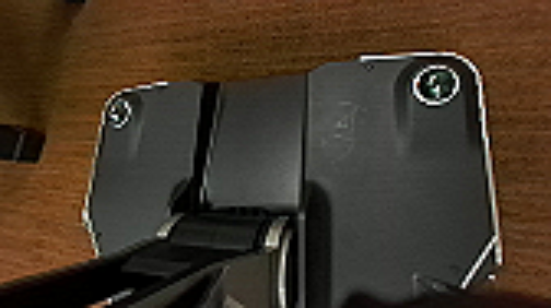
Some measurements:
Input: Estimate the real-world distance between the point at x=467, y=231 and the point at x=247, y=27.
Output: around 65.6 cm
Input: Depth to the point at x=267, y=175, please.
Output: around 48.1 cm
Input: Could you check which is nearer to the camera, the point at x=467, y=231 or the point at x=60, y=27?
Output: the point at x=467, y=231
Input: What's the camera depth reading for the point at x=119, y=185?
Output: around 54.3 cm
Input: What's the spatial distance between the point at x=178, y=54 and the point at x=267, y=175?
Output: around 54.6 cm
Input: The point at x=178, y=54 and the point at x=398, y=93: which one is nearer to the camera?
Output: the point at x=398, y=93
